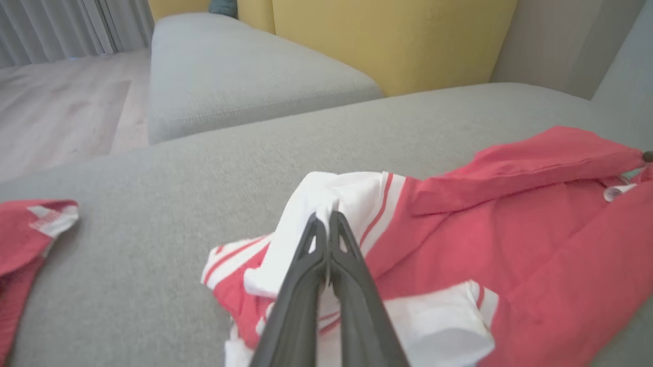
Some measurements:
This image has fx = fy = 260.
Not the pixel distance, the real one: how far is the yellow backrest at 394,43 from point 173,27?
About 139.8 cm.
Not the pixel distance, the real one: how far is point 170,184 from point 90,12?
About 354.8 cm.
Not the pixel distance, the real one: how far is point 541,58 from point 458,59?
About 22.2 cm.
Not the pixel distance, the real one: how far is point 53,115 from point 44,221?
About 181.4 cm.
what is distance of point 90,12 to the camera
About 248.1 cm.
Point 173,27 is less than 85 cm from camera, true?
No.
